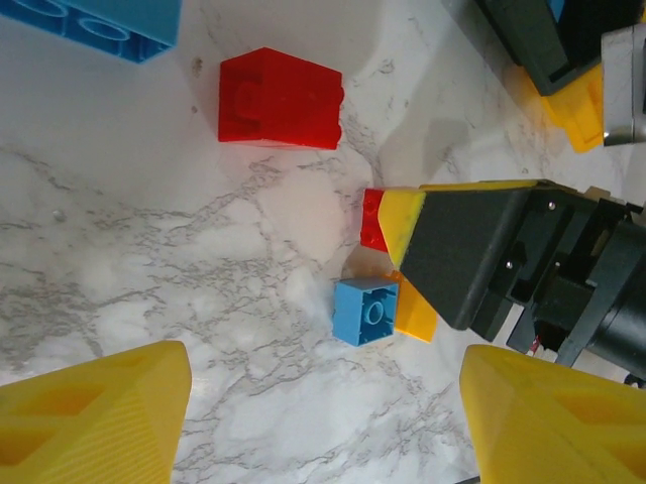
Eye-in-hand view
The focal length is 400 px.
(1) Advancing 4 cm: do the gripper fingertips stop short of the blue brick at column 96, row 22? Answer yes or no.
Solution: yes
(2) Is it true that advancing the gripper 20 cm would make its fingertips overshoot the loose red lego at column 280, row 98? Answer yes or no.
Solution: yes
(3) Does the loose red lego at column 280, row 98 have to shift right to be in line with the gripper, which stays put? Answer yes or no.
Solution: yes
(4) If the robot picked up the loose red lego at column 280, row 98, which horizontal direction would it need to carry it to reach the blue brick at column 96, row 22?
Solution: left
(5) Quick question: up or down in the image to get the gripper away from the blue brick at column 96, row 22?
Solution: down
